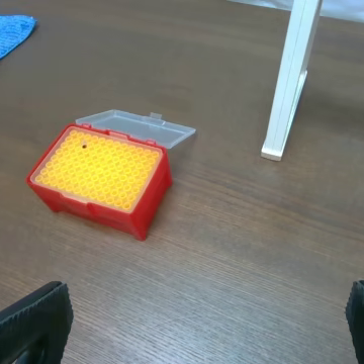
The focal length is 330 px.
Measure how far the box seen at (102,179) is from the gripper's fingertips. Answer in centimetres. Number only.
25.3
